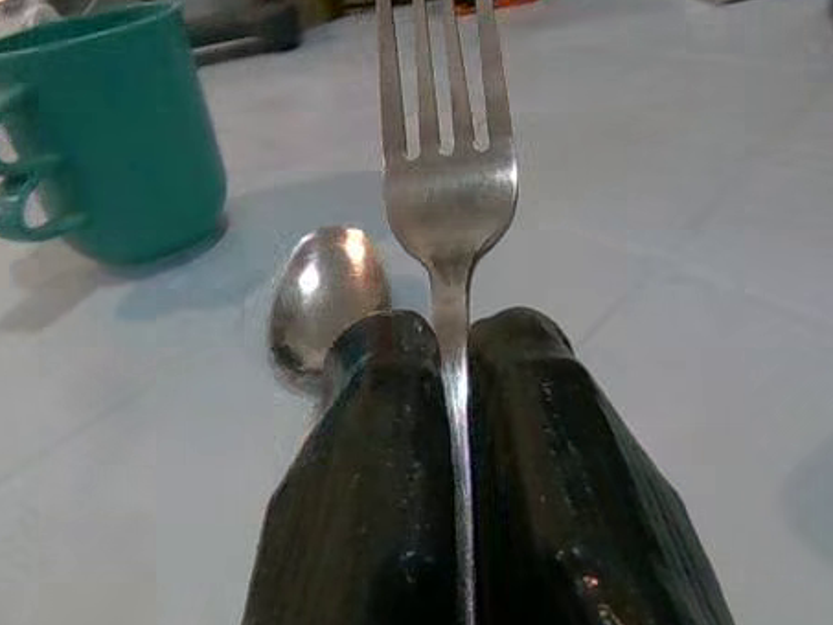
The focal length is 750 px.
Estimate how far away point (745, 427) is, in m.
0.17
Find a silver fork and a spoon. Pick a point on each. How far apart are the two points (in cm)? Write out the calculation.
Silver fork: at (447, 199), depth ≈ 11.8 cm
Spoon: at (311, 295), depth ≈ 21.7 cm
Offset in the image plane ≈ 3.5 cm
Depth offset = 21.7 − 11.8 = 9.9 cm
Total distance = √(offset in the image plane² + depth offset²) = √(3.5² + 9.9²) = 10.5 cm
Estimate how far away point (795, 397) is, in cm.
17.3
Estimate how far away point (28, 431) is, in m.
0.22
